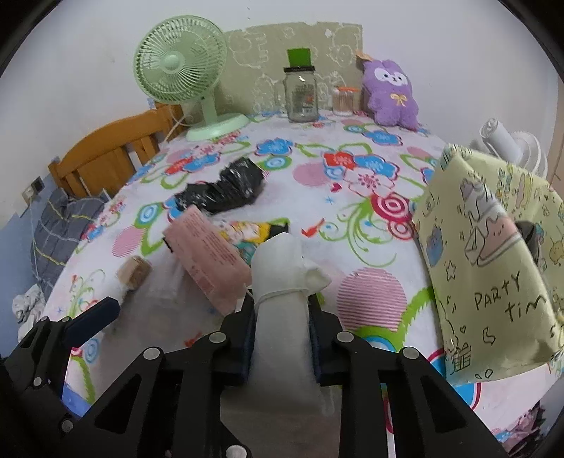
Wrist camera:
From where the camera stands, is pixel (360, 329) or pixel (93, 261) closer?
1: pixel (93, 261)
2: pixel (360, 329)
2
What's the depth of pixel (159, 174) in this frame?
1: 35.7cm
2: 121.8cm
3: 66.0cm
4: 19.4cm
1
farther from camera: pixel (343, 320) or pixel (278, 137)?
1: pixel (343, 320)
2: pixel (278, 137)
2
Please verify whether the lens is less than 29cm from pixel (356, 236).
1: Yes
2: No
1
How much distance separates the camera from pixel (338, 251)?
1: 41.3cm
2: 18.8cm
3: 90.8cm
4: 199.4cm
2
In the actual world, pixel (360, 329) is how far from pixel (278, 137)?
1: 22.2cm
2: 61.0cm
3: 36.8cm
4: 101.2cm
3
